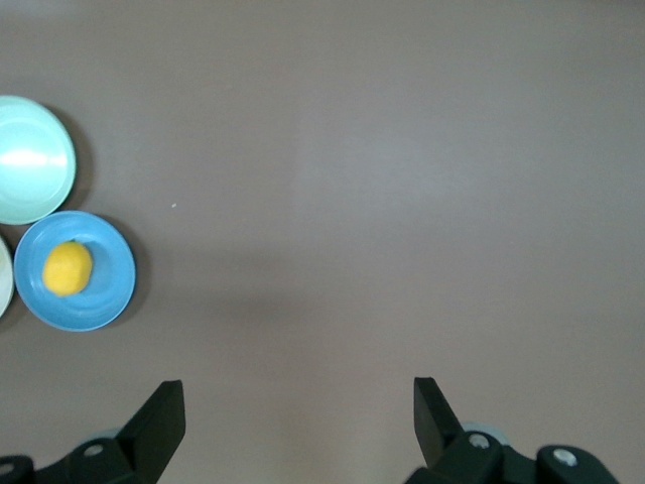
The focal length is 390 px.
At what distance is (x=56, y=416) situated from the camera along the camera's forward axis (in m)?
0.689

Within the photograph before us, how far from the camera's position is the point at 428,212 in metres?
0.636

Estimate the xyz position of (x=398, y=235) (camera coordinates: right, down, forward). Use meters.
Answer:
(0.121, -0.013, 0.641)

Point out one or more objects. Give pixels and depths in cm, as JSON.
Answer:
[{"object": "lemon", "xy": [68, 268], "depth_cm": 59.4}, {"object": "blue plate", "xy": [106, 297], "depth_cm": 65.3}]

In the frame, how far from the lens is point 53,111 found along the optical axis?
630 mm

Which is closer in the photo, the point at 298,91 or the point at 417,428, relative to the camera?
the point at 417,428

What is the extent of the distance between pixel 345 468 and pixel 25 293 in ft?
2.033

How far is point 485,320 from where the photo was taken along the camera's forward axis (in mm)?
654

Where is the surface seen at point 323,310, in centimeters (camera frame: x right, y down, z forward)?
(-0.3, 11.2, 65.8)

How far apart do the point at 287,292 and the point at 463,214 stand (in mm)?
317

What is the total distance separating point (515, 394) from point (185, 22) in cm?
82.2

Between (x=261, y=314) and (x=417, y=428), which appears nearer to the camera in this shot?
(x=417, y=428)

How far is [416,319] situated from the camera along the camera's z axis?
0.656 metres

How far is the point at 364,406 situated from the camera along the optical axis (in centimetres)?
67.5

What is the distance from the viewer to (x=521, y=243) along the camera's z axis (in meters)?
0.639

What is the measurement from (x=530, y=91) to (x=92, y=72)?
27.60 inches

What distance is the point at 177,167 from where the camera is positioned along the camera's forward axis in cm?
63.6

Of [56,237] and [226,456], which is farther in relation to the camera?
[226,456]
